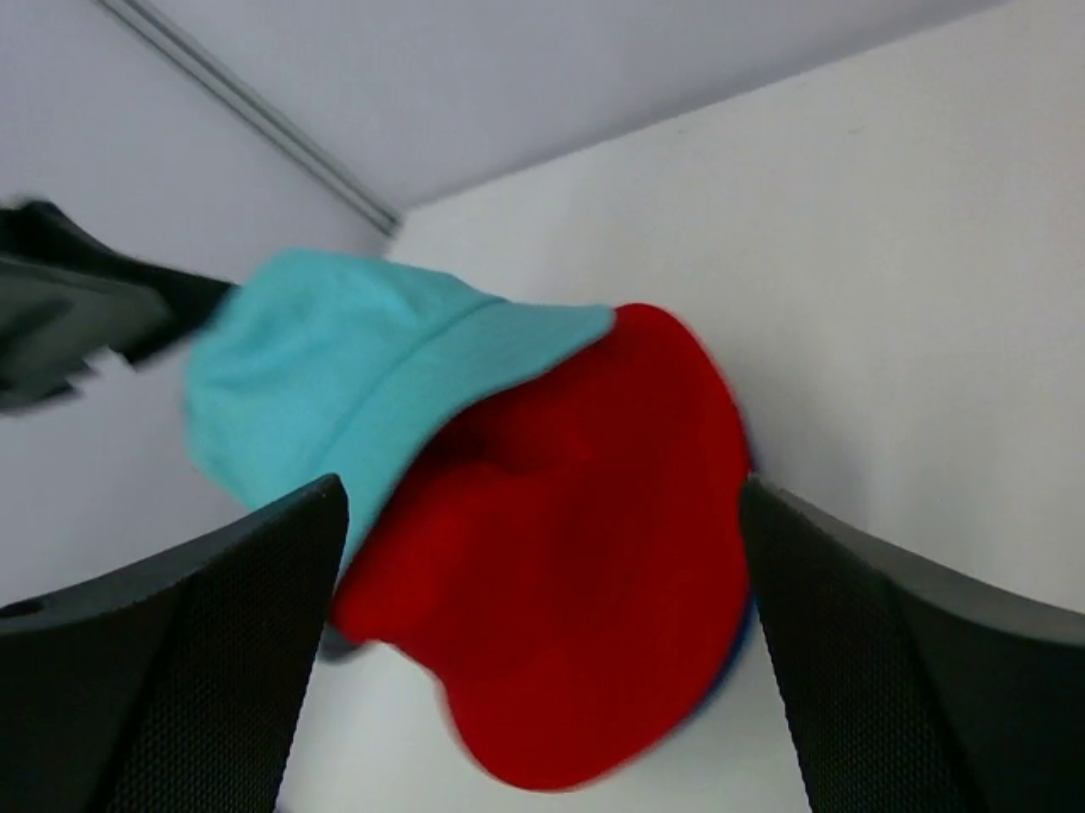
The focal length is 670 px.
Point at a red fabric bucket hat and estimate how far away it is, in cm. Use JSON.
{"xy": [551, 559], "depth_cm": 26.1}
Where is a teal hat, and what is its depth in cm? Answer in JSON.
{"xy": [336, 359], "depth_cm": 26.1}
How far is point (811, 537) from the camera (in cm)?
11.2
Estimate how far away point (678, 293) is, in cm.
53.3
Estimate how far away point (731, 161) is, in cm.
56.0
